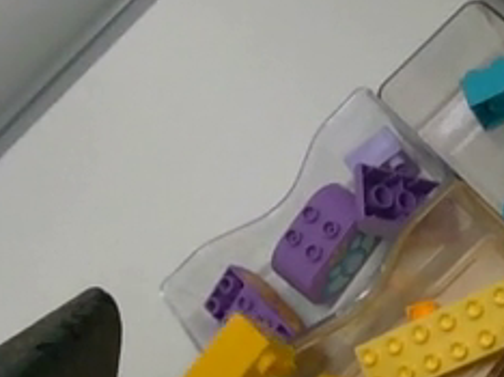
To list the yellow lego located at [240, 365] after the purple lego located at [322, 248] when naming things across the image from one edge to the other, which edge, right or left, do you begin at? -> right
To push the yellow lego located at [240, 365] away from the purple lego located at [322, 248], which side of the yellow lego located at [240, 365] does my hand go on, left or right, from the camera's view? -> right
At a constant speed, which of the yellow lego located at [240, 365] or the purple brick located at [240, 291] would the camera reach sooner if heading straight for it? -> the yellow lego
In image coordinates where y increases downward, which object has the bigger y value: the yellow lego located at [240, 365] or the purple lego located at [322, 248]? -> the yellow lego
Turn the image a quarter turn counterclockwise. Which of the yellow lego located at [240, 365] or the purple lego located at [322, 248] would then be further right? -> the yellow lego
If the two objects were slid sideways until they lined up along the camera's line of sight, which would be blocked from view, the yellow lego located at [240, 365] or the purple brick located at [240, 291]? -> the purple brick
